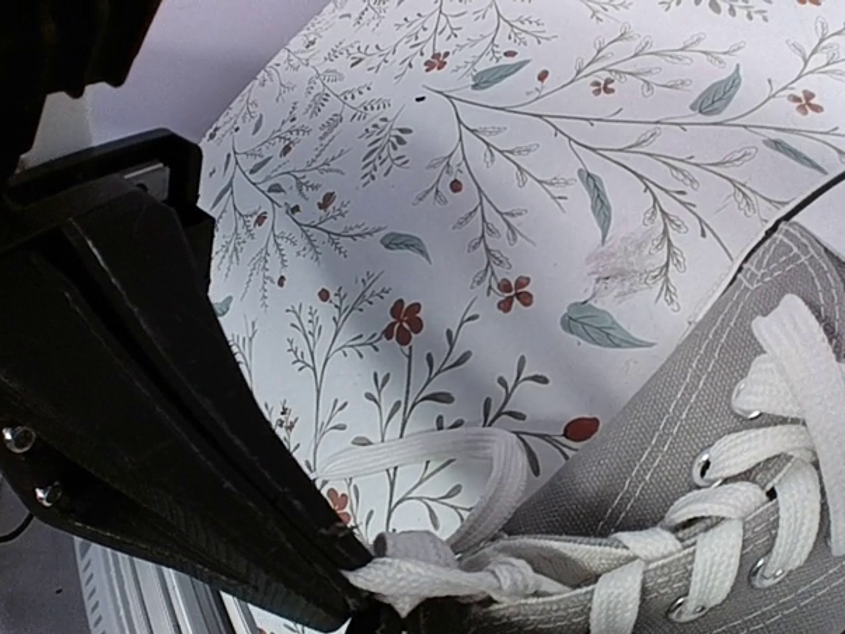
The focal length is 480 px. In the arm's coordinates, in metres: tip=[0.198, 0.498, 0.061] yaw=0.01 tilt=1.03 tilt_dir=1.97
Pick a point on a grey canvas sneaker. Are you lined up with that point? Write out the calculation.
Grey canvas sneaker: at (681, 547)
Spot straight below the gripper: (404, 578)
Error right in the picture ≈ 0.057 m
Error up in the picture ≈ 0.001 m
Picture right, in the arm's axes = (cos(yaw), sin(yaw)) = (cos(0.01), sin(0.01)) = (1.000, 0.010)
Picture up, in the arm's axes = (-sin(yaw), cos(yaw)) = (-0.010, 1.000)
Move = error right · picture right + error up · picture up = 0.057 · (1.000, 0.010) + 0.001 · (-0.010, 1.000) = (0.057, 0.002) m
Goal = tip + move = (0.198, 0.498) + (0.057, 0.002) = (0.255, 0.500) m
Length of the move = √(0.057² + 0.002²) = 0.057 m
Lined up (within 0.02 m)? 0.057 ≥ 0.02, so no
